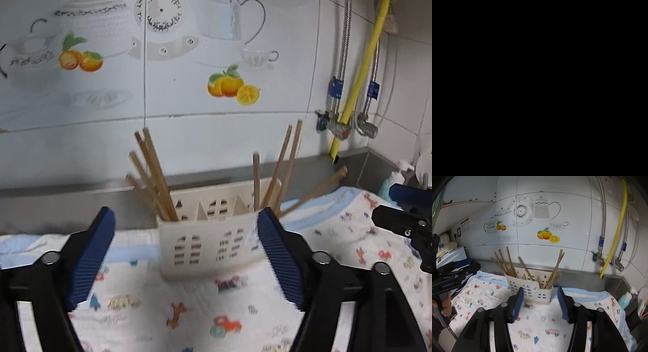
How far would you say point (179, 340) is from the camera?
0.263 m

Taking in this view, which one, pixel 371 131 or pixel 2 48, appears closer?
pixel 2 48

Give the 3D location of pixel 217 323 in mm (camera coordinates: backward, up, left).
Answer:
(-293, -218, -8)

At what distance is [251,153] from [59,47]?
38.4 centimetres

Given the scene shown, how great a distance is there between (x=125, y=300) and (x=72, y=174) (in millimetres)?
222

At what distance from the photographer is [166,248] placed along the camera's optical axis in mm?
299

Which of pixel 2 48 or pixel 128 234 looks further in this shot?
pixel 128 234

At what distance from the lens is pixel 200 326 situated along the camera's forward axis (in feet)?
0.942

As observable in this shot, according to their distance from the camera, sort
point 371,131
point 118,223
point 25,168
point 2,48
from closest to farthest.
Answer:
point 2,48, point 25,168, point 118,223, point 371,131

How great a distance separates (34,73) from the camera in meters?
0.231

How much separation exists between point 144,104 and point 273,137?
25.9 cm

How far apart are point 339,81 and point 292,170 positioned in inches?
8.54

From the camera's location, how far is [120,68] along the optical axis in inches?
11.10

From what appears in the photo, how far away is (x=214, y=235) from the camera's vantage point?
0.302 meters

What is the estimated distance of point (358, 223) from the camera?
1.649 feet

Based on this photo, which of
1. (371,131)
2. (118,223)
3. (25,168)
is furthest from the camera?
(371,131)

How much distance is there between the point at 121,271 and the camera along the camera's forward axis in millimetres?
344

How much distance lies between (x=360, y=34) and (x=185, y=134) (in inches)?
19.04

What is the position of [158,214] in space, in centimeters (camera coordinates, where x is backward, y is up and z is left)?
(-26.2, -4.5, 6.6)

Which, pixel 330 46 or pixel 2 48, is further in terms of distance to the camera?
pixel 330 46

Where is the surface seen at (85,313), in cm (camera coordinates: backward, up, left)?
(-26.2, -21.3, 18.3)

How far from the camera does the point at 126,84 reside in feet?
0.979

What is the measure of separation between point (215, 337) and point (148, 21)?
452 millimetres
